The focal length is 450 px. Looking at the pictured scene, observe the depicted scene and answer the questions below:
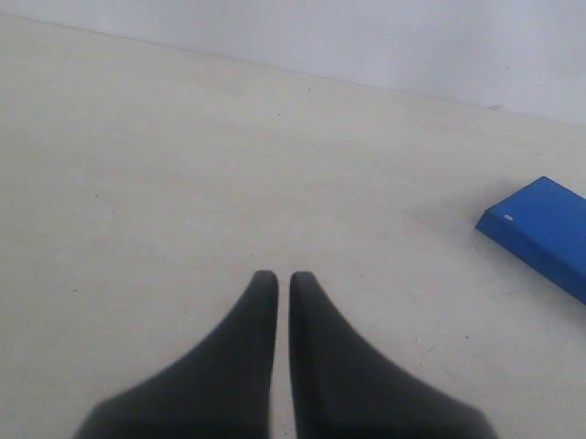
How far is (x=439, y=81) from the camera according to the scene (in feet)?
2.117

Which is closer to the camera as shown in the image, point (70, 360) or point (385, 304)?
point (70, 360)

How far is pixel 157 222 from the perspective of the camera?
35.4cm

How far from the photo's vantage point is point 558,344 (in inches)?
13.01

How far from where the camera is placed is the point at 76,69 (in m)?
0.527

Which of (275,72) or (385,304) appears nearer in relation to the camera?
(385,304)

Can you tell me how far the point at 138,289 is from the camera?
11.90 inches

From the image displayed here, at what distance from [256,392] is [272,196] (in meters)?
0.344

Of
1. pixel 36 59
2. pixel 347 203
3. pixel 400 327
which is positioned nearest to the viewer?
pixel 400 327

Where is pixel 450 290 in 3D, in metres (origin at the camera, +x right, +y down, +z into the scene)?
(0.124, 0.071, 0.353)

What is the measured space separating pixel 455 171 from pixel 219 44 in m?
0.352

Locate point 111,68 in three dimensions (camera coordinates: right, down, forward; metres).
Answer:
(-0.216, -0.157, 0.545)

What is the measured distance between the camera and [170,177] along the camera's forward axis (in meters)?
0.401

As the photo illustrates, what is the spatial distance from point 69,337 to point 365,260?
21.5 cm

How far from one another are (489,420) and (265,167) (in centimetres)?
27.4

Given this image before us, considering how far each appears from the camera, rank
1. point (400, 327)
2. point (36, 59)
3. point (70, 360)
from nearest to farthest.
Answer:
point (70, 360) → point (400, 327) → point (36, 59)

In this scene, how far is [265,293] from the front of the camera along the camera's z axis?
104 millimetres

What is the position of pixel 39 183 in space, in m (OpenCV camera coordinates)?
(-0.202, -0.013, 0.367)

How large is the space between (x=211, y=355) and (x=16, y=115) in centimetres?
44.9

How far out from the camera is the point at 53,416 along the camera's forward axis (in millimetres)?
233

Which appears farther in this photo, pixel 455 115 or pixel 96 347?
pixel 455 115

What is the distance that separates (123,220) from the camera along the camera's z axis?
35.0cm

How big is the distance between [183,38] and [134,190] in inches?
12.33
